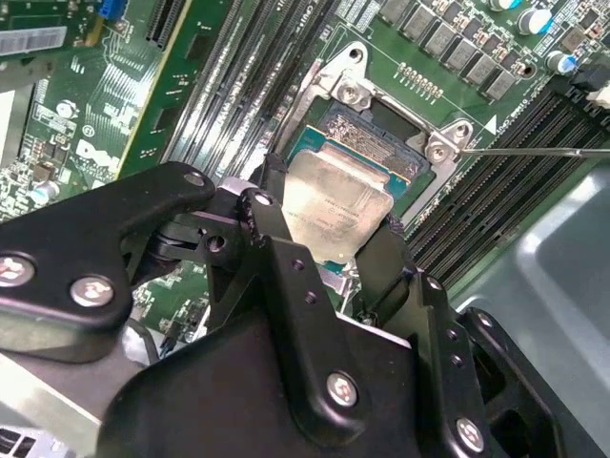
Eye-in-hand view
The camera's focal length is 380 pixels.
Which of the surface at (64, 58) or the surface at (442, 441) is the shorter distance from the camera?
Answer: The surface at (442, 441)
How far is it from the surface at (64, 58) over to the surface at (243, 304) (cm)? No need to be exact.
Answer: 13 centimeters
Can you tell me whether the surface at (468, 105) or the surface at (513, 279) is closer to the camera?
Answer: The surface at (468, 105)
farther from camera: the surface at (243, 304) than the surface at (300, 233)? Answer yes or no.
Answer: No
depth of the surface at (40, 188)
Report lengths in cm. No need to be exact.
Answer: 17 centimeters
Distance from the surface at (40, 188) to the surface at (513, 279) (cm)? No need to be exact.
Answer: 23 centimeters
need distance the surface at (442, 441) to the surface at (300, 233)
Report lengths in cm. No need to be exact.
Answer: 10 centimeters
